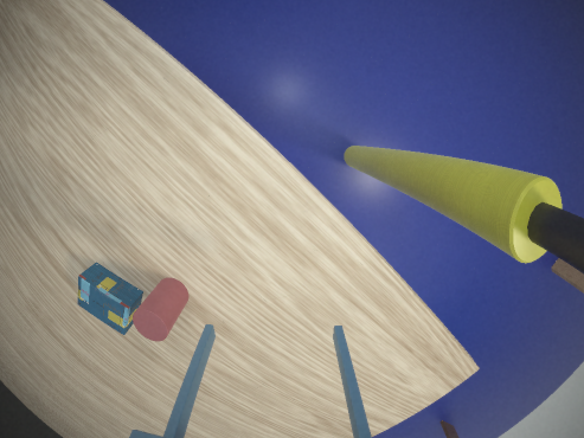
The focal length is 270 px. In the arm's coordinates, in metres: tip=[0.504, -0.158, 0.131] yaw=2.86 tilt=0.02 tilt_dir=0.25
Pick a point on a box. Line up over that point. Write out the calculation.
Box: at (108, 297)
Where the gripper would land: (279, 270)
Error right in the picture ≈ -0.155 m
Error up in the picture ≈ -0.018 m
Picture right, in the arm's axes = (cos(yaw), sin(yaw)) = (cos(2.86), sin(2.86)) = (-0.961, 0.278)
Picture up, in the arm's axes = (-sin(yaw), cos(yaw)) = (-0.278, -0.961)
Move = error right * picture right + error up * picture up = -0.155 * (-0.961, 0.278) + (-0.018) * (-0.278, -0.961) = (0.154, -0.026) m
Target = tip + move = (0.504, -0.158) + (0.154, -0.026) = (0.658, -0.184) m
Distance to move = sqrt(0.154^2 + (-0.026)^2) = 0.156 m
Lined up already (within 0.02 m)? 0.156 >= 0.02, so no
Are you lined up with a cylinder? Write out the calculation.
Cylinder: at (161, 309)
Where the gripper would land: (279, 270)
Error right in the picture ≈ -0.090 m
Error up in the picture ≈ -0.014 m
Picture right, in the arm's axes = (cos(yaw), sin(yaw)) = (cos(2.86), sin(2.86)) = (-0.961, 0.278)
Picture up, in the arm's axes = (-sin(yaw), cos(yaw)) = (-0.278, -0.961)
Move = error right * picture right + error up * picture up = -0.090 * (-0.961, 0.278) + (-0.014) * (-0.278, -0.961) = (0.090, -0.012) m
Target = tip + move = (0.504, -0.158) + (0.090, -0.012) = (0.594, -0.170) m
Distance to move = sqrt(0.090^2 + (-0.012)^2) = 0.091 m
Lined up (within 0.02 m)? 0.091 >= 0.02, so no
